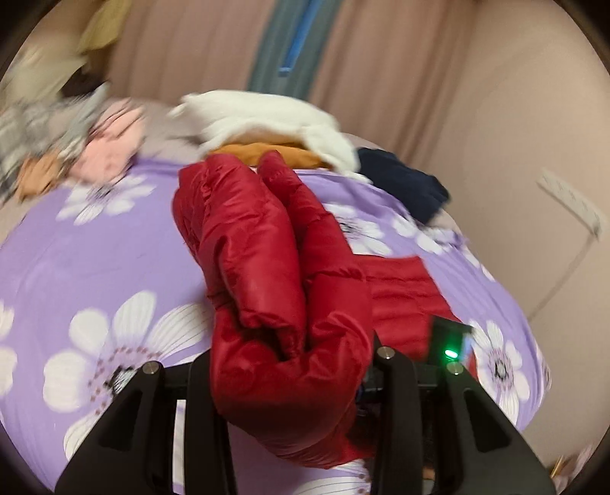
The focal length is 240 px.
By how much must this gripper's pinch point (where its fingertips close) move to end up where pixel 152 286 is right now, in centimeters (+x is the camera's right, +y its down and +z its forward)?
(-20.2, 1.4, 12.8)

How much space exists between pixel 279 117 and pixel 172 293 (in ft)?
1.63

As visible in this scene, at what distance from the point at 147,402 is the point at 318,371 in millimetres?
57

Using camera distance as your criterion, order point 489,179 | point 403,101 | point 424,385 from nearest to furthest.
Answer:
point 424,385
point 489,179
point 403,101

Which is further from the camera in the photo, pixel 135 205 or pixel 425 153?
pixel 425 153

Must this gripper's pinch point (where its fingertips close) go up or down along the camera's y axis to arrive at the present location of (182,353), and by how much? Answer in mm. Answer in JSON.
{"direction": "down", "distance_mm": 74}

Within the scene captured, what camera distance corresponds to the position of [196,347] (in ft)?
0.71

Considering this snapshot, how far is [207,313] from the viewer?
0.26 m

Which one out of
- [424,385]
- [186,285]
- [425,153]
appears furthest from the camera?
[425,153]

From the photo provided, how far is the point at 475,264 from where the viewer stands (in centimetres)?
57.1

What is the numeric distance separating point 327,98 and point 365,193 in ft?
2.64

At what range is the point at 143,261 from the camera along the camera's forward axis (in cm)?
28.7

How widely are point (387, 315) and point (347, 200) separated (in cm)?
40.4

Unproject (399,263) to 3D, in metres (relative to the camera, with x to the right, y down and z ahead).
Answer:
(0.151, 0.023, 0.357)

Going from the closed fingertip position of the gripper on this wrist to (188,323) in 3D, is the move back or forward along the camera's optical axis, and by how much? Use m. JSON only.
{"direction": "forward", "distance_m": 0.106}

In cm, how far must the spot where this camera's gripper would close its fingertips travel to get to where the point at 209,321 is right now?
17.1

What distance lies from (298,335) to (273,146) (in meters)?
0.56

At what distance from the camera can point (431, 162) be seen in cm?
128.8

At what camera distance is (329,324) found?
0.07m

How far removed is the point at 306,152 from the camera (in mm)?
569

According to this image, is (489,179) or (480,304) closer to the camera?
(480,304)

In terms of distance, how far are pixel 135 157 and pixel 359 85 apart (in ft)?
3.70

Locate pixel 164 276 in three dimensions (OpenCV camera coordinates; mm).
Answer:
(-195, 37, 280)

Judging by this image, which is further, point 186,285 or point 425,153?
point 425,153

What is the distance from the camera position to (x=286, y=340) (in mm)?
68

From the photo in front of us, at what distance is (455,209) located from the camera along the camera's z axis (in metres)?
1.12

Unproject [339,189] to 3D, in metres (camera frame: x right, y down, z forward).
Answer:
(0.089, -0.157, 0.591)
